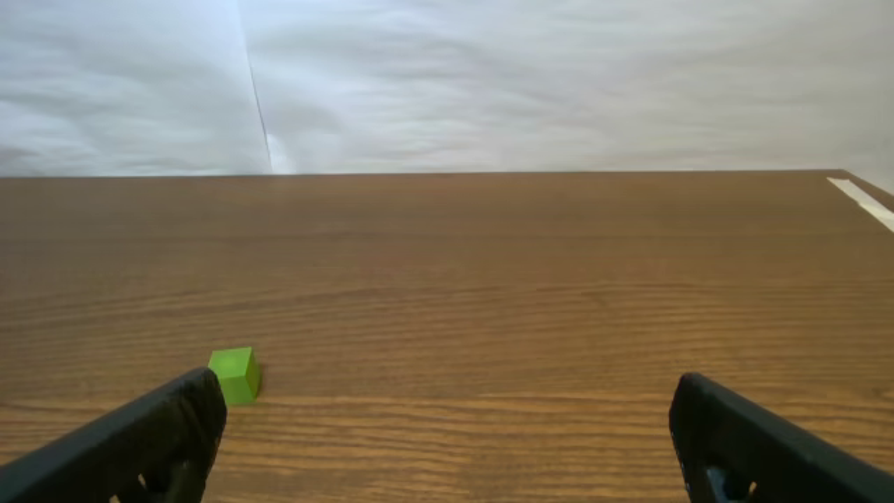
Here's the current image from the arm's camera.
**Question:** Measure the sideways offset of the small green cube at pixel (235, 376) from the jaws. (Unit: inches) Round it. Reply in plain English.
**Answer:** 6 inches left.

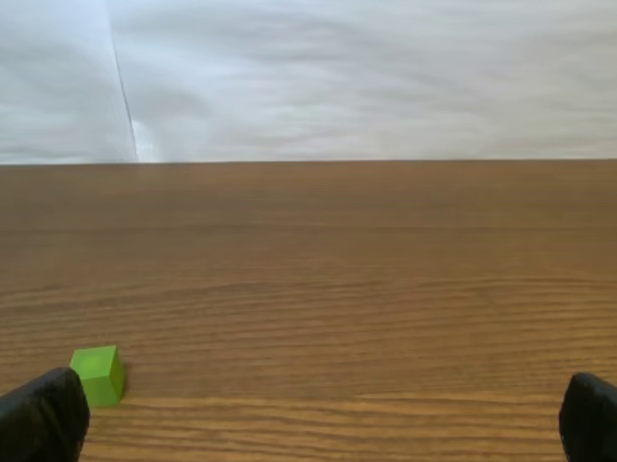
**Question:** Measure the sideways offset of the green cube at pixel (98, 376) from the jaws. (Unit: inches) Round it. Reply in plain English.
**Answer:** 6 inches left.

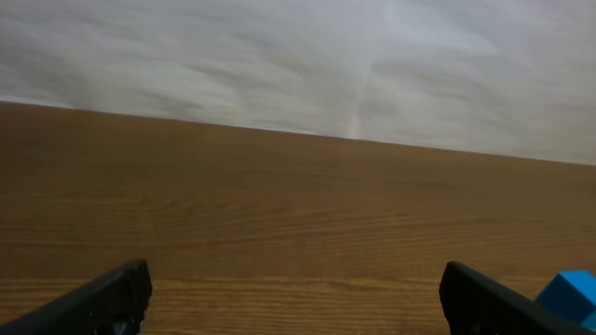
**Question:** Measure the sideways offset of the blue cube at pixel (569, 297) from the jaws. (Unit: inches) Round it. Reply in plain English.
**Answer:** 8 inches right.

